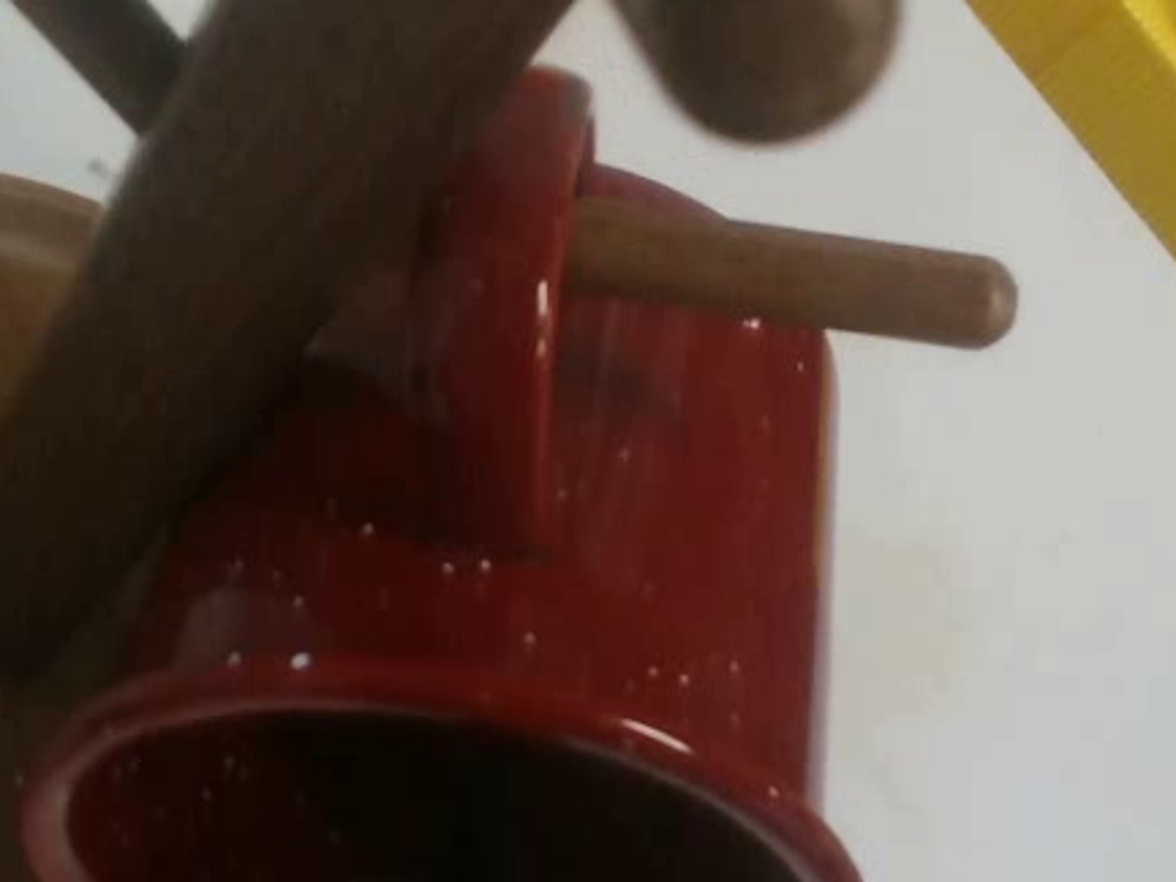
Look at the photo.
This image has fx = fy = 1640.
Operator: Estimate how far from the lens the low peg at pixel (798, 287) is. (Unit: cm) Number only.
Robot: 15
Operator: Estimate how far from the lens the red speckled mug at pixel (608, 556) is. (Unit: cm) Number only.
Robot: 17
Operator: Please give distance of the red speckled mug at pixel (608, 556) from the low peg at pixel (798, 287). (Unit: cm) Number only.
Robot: 4
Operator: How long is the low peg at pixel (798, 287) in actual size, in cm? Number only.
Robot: 4
